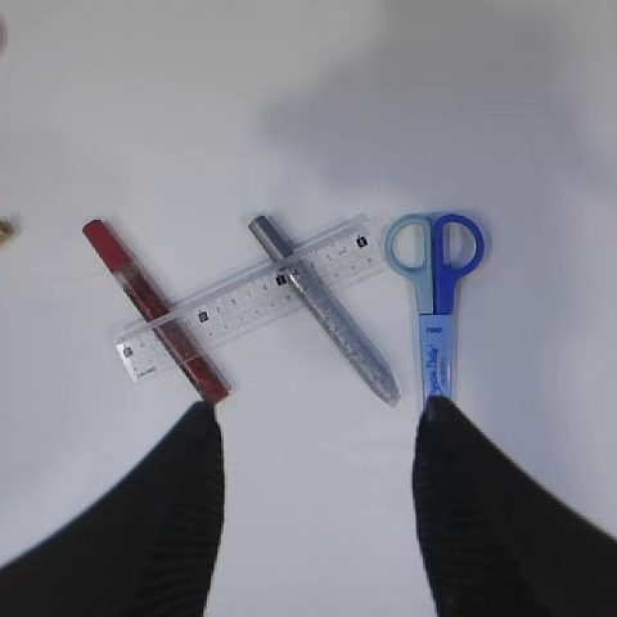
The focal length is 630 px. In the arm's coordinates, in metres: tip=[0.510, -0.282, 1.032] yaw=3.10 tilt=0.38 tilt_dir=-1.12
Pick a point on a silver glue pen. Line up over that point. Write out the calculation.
Silver glue pen: at (320, 301)
Where the gripper would land: (385, 288)
Gap right in the image ≈ -0.035 m
Gap up in the image ≈ -0.006 m
Image right, in the arm's axes = (cos(yaw), sin(yaw)) = (cos(3.10), sin(3.10)) = (-0.999, 0.042)
Image up, in the arm's axes = (-sin(yaw), cos(yaw)) = (-0.042, -0.999)
Move = gap right * image right + gap up * image up = -0.035 * (-0.999, 0.042) + (-0.006) * (-0.042, -0.999) = (0.035, 0.005) m
New position = tip + move = (0.510, -0.282) + (0.035, 0.005) = (0.545, -0.277) m
Length of the move = sqrt(0.035^2 + 0.005^2) = 0.035 m
Lined up before moving (within 0.02 m)? 0.035 >= 0.02, so no
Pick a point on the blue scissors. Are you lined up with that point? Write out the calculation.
Blue scissors: at (435, 279)
Where the gripper would land: (385, 288)
Gap right in the image ≈ 0.028 m
Gap up in the image ≈ 0.005 m
Image right, in the arm's axes = (cos(yaw), sin(yaw)) = (cos(3.10), sin(3.10)) = (-0.999, 0.042)
Image up, in the arm's axes = (-sin(yaw), cos(yaw)) = (-0.042, -0.999)
Move = gap right * image right + gap up * image up = 0.028 * (-0.999, 0.042) + 0.005 * (-0.042, -0.999) = (-0.028, -0.004) m
New position = tip + move = (0.510, -0.282) + (-0.028, -0.004) = (0.482, -0.286) m
Length of the move = sqrt((-0.028)^2 + (-0.004)^2) = 0.028 m
Lined up (within 0.02 m)? 0.028 >= 0.02, so no
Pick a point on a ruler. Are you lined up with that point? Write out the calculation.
Ruler: at (257, 296)
Where the gripper would land: (385, 288)
Gap right in the image ≈ -0.070 m
Gap up in the image ≈ -0.004 m
Image right, in the arm's axes = (cos(yaw), sin(yaw)) = (cos(3.10), sin(3.10)) = (-0.999, 0.042)
Image up, in the arm's axes = (-sin(yaw), cos(yaw)) = (-0.042, -0.999)
Move = gap right * image right + gap up * image up = -0.070 * (-0.999, 0.042) + (-0.004) * (-0.042, -0.999) = (0.070, 0.001) m
New position = tip + move = (0.510, -0.282) + (0.070, 0.001) = (0.580, -0.281) m
Length of the move = sqrt(0.070^2 + 0.001^2) = 0.070 m
Lined up (within 0.02 m)? 0.070 >= 0.02, so no
